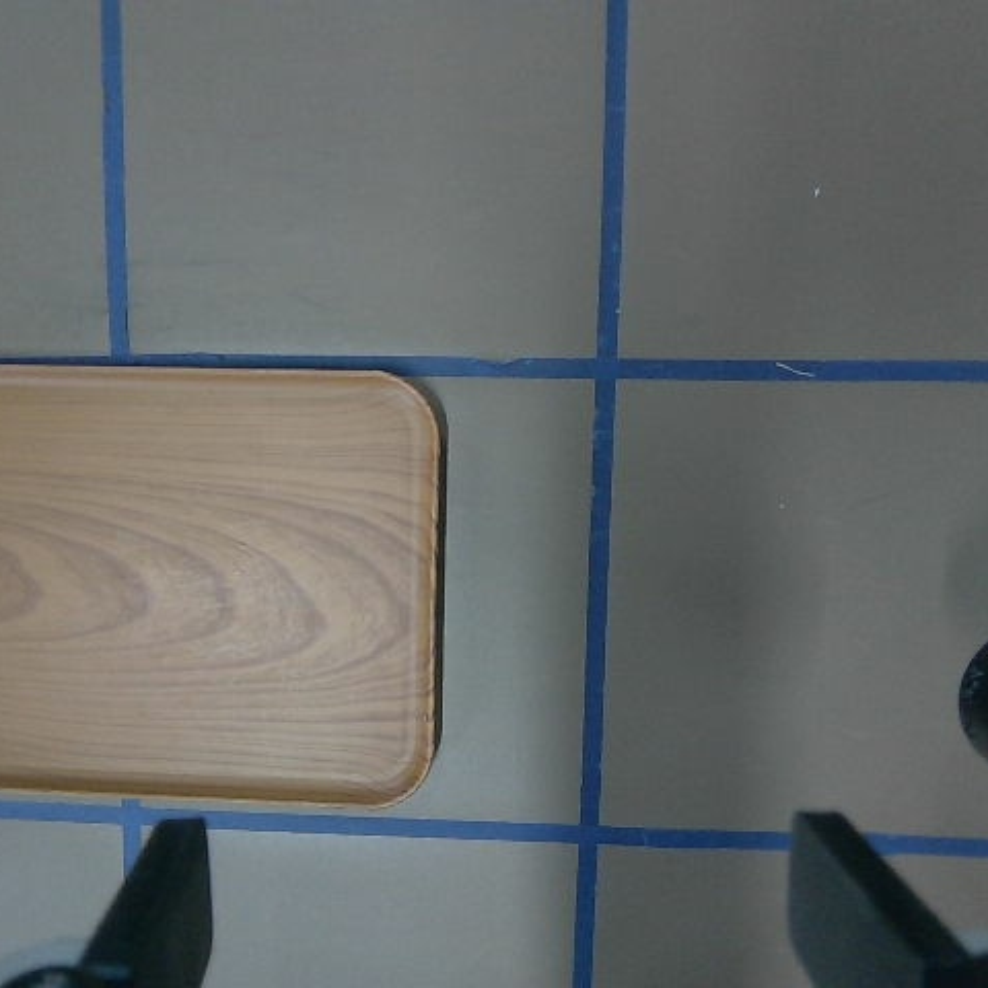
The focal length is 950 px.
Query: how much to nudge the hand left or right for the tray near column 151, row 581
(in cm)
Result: left: 15.4
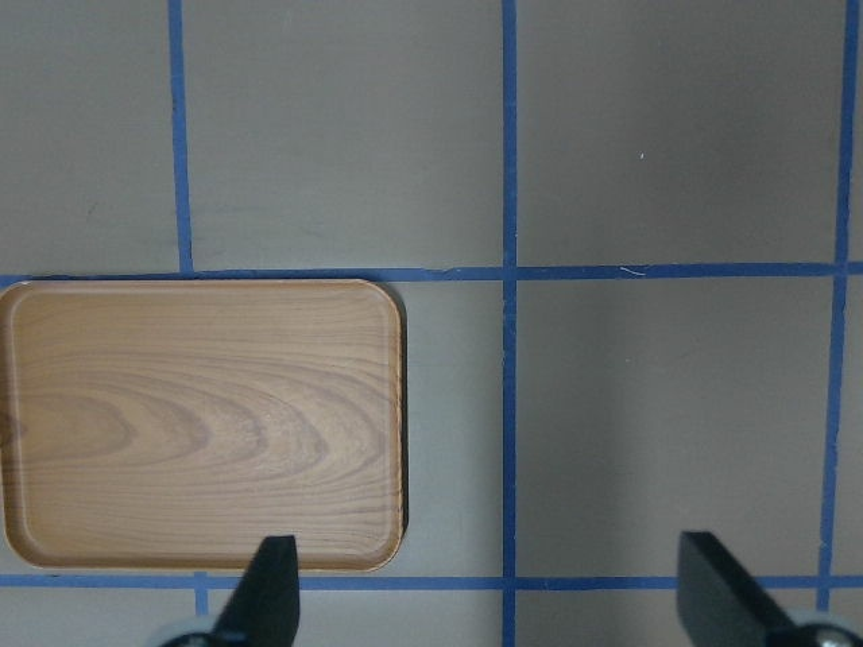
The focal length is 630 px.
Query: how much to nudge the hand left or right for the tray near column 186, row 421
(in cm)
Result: left: 20.6
